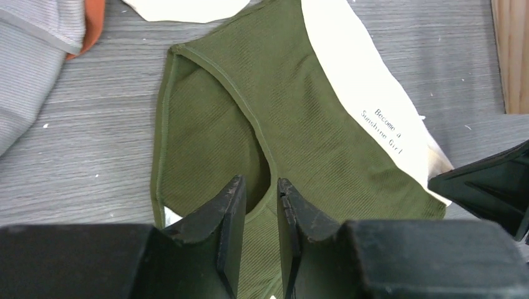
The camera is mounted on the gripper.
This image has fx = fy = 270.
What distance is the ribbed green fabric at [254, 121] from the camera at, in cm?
21.1cm
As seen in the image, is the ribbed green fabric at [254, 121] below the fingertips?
No
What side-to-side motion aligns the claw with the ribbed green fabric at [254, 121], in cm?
Left by 0.5cm
